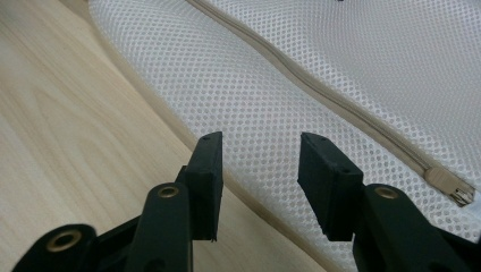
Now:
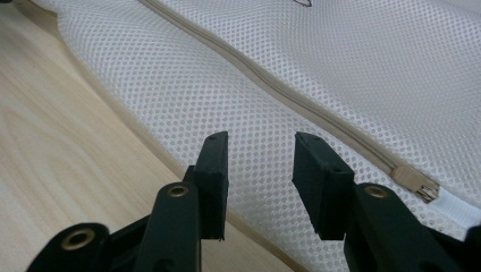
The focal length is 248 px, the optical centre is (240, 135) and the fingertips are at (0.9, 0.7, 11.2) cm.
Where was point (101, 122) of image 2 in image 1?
[130, 107]
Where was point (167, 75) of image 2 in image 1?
[198, 62]
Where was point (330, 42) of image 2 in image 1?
[362, 38]
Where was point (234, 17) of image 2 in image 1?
[265, 8]
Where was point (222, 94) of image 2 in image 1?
[253, 85]
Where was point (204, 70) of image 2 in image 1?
[236, 60]
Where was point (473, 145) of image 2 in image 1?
out of view
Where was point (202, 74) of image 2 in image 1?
[233, 63]
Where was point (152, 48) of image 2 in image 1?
[184, 34]
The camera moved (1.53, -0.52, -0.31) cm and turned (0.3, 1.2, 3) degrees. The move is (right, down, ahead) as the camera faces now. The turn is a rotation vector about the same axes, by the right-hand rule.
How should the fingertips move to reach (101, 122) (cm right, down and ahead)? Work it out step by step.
Same point in image 1: (130, 107)
Lens distortion: small
With the camera's turn undone = (130, 107) rotated by (-0.3, -1.2, -3) degrees = (122, 114)
Shift in x = 122 - 101 = 21 px
Pixels from centre = 122 - 240 = -118 px
Depth = (focal length · move right - pixels from centre · move ahead) / shift = (248 · 1.53 - (-118) · (-0.31)) / 21 = (379.44 - 36.58) / 21 = 342.86 / 21 = 16.3 cm
Right of the camera = (x - centre x) · depth / focal length = (101 - 240) · 16.3 / 248 = -9.1 cm
Down from the camera = (y - centre y) · depth / focal length = (122 - 135) · 16.3 / 248 = -0.9 cm
From the fingertips = (right, down, depth) - fingertips = (-9.1, -0.9, 16.3) - (0.9, 0.7, 11.2) = (-10.0, -1.6, 5.1) cm
Would the fingertips close on that exact spot? no
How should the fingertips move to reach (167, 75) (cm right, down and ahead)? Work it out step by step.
Same point in image 1: (198, 62)
Lens distortion: small
With the camera's turn undone = (198, 62) rotated by (-0.3, -1.2, -3) degrees = (189, 66)
Shift in x = 189 - 167 = 22 px
Pixels from centre = 189 - 240 = -51 px
Depth = (focal length · move right - pixels from centre · move ahead) / shift = (248 · 1.53 - (-51) · (-0.31)) / 22 = (379.44 - 15.81) / 22 = 363.63 / 22 = 16.5 cm
Right of the camera = (x - centre x) · depth / focal length = (167 - 240) · 16.5 / 248 = -4.9 cm
Down from the camera = (y - centre y) · depth / focal length = (75 - 135) · 16.5 / 248 = -4.0 cm
From the fingertips = (right, down, depth) - fingertips = (-4.9, -4.0, 16.5) - (0.9, 0.7, 11.2) = (-5.8, -4.7, 5.3) cm
Would the fingertips close on that exact spot? no
